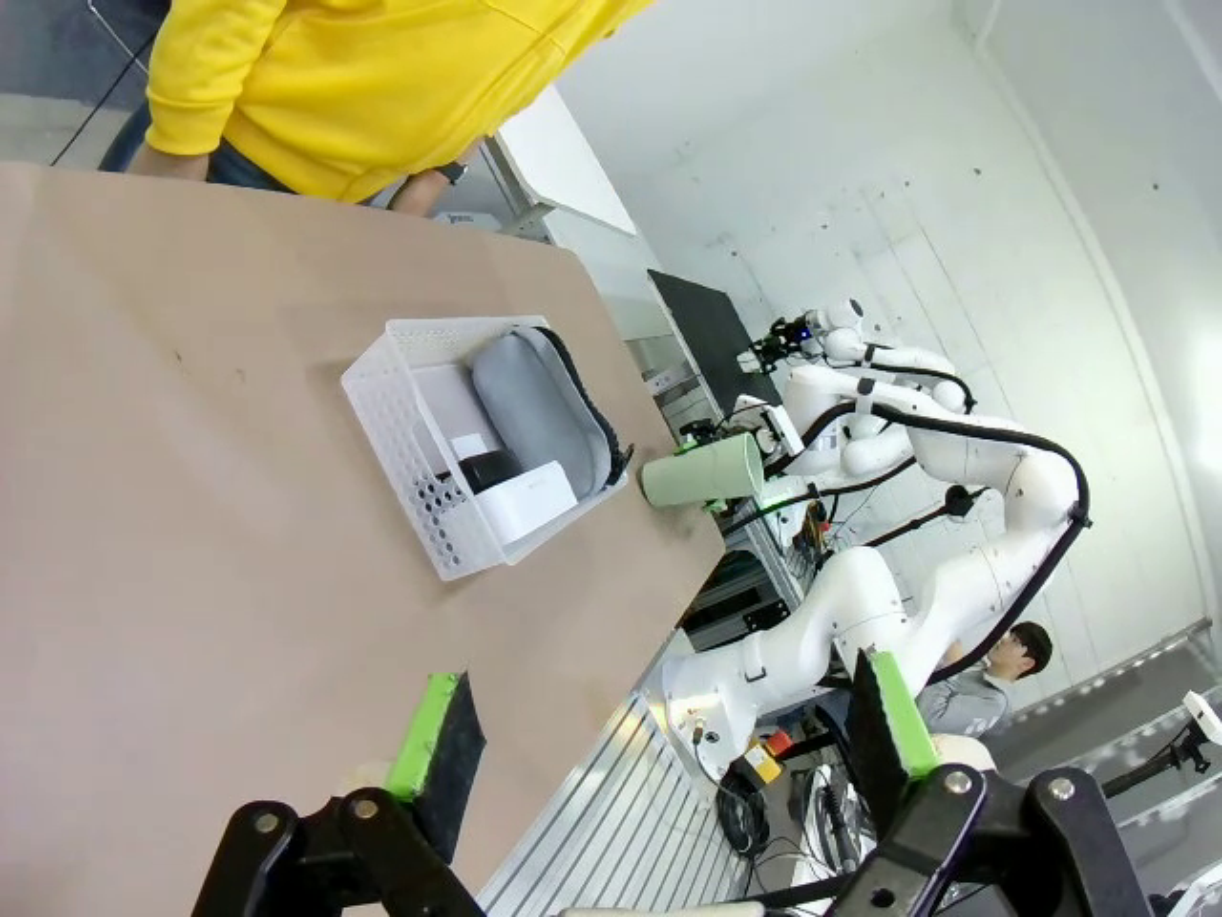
Q: If the camera's axes are x right, y down, z forward, what are the coordinates of the grey pouch relative to the camera, in cm?
A: (-7.0, -6.0, 70.1)
